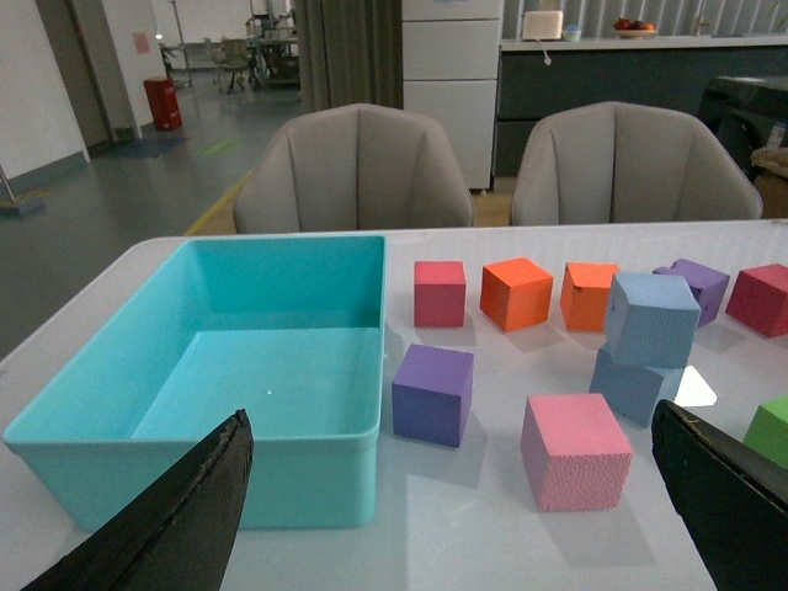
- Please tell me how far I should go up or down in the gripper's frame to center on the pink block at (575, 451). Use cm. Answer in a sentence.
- For the arm to point straight at the pink block at (575, 451), its up/down shift in the gripper frame is 18.6 cm down.
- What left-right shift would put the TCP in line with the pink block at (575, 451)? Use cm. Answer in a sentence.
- The lateral shift required before the jaws line up with the pink block at (575, 451) is 11.6 cm right.
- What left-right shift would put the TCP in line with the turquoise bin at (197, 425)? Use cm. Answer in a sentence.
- The lateral shift required before the jaws line up with the turquoise bin at (197, 425) is 18.9 cm left.
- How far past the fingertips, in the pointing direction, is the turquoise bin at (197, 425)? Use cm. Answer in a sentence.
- Measured along the approach axis, the fingertips are short of the turquoise bin at (197, 425) by 25.6 cm.
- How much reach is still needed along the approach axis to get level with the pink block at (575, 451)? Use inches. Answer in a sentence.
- The approach-axis offset between the TCP and the pink block at (575, 451) is 6.3 in.
